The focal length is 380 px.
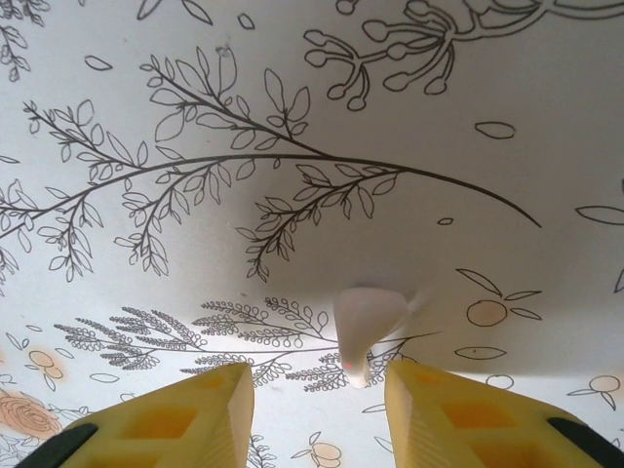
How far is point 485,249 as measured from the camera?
79 mm

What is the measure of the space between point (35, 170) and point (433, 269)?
96 millimetres

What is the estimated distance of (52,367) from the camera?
129 mm

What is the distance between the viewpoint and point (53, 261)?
0.104 m

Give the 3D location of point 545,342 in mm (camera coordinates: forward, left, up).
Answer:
(87, -53, -25)

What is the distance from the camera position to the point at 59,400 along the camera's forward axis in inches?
5.45

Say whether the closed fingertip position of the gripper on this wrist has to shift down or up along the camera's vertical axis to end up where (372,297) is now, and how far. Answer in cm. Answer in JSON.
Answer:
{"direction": "up", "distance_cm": 2.1}

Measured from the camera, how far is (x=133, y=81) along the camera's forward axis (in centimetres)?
7.5

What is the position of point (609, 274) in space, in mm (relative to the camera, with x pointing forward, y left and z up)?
(76, -60, -8)

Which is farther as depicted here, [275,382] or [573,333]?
[275,382]

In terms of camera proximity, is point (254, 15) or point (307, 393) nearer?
point (254, 15)

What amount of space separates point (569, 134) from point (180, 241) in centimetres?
8.4

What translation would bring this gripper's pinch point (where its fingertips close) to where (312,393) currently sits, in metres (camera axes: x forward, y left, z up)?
(0.017, 0.002, -0.011)

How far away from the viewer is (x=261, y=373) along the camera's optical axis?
4.34 inches

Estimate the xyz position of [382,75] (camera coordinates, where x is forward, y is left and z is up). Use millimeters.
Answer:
(67, -12, 28)

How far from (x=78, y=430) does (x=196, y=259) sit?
0.140 ft

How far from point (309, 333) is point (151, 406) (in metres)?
0.041

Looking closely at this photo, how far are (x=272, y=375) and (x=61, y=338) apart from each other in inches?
2.75

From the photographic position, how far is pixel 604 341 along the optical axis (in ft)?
0.275

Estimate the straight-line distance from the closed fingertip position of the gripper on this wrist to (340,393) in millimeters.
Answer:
19

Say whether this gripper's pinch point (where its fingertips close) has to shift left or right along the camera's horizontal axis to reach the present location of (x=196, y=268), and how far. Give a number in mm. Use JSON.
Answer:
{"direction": "left", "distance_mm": 31}

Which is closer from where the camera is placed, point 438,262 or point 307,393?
point 438,262

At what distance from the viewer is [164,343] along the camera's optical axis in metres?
0.112

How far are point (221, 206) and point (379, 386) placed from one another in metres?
0.064

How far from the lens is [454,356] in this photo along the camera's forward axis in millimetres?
94
